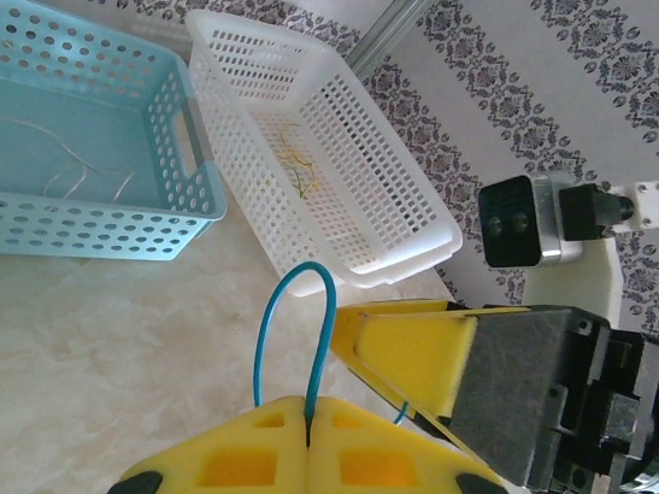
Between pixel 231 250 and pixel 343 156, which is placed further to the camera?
pixel 343 156

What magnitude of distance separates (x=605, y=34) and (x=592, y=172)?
6.95 inches

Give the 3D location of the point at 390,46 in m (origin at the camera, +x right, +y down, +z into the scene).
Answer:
(0.104, -0.342, 0.814)

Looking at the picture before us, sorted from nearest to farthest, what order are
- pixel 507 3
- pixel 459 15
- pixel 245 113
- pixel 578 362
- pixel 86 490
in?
pixel 578 362 → pixel 86 490 → pixel 245 113 → pixel 507 3 → pixel 459 15

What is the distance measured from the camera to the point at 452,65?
2.482 ft

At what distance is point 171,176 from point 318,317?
211mm

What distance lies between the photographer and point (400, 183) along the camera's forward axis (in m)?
0.635

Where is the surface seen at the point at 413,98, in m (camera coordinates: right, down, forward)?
(0.141, -0.250, 0.806)

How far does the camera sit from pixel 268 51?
1.953 ft

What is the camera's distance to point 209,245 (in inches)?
18.56

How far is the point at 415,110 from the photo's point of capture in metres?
0.807

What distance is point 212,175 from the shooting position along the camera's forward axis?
40.5 centimetres

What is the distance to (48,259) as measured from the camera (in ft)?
1.175

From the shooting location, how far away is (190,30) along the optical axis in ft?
1.572

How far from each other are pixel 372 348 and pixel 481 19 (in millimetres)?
704

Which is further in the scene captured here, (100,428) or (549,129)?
(549,129)

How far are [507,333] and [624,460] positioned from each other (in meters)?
0.065

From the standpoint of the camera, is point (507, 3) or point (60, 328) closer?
point (60, 328)

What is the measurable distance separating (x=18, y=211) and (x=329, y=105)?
0.469 m

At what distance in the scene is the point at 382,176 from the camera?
0.646m

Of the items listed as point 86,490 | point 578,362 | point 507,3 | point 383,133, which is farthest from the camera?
point 507,3

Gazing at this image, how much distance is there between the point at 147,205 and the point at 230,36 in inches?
9.16

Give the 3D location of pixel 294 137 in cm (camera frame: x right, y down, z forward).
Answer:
(-5.0, -15.4, 66.9)
